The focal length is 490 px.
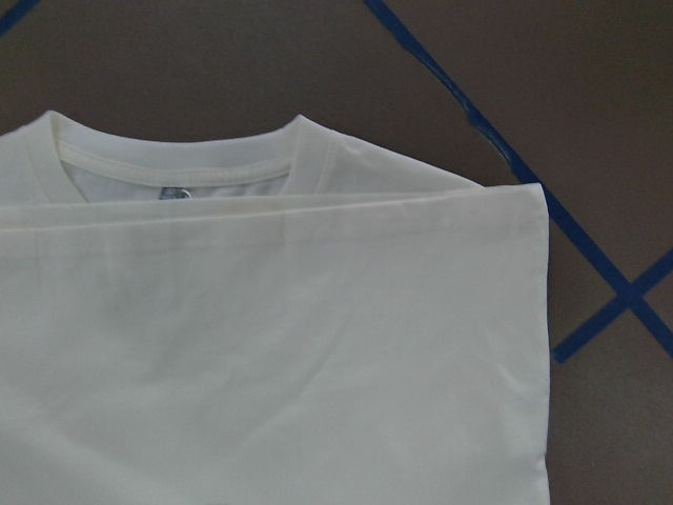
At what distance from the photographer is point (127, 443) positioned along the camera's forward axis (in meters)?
0.304

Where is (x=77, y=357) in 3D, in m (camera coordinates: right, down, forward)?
(-0.164, 0.067, 0.307)

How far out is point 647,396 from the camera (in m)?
0.290

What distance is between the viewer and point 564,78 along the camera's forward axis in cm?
30.5

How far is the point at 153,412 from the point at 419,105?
256 millimetres

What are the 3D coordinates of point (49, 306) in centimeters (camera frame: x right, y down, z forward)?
(-18.2, 3.5, 30.6)

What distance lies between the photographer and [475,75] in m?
0.310

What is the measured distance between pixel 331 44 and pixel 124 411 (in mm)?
269

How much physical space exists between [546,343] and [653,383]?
2.63 inches

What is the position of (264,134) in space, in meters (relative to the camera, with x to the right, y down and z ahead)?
(-0.047, -0.075, 0.312)

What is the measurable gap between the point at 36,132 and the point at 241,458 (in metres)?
0.247

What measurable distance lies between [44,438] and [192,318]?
4.78 inches

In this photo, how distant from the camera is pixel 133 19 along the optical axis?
0.329 m

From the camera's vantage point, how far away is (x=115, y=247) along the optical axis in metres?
0.304

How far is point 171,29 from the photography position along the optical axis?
327mm

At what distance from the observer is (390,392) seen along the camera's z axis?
30.1 centimetres

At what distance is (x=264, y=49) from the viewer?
1.055 ft

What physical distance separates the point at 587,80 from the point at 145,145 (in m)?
0.282
